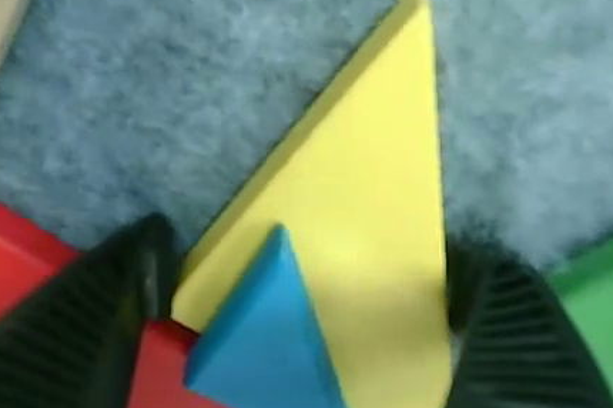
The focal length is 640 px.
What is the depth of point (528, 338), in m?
0.09
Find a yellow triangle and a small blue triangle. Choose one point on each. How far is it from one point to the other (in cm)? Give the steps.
Yellow triangle: pixel (369, 160), depth ≈ 9.7 cm
Small blue triangle: pixel (270, 351), depth ≈ 10.5 cm
Offset in the image plane ≈ 3.5 cm
Depth offset = 10.5 − 9.7 = 0.8 cm
Total distance = √(offset in the image plane² + depth offset²) = √(3.5² + 0.8²) = 3.6 cm
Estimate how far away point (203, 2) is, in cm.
9.6
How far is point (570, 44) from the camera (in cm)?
9.6
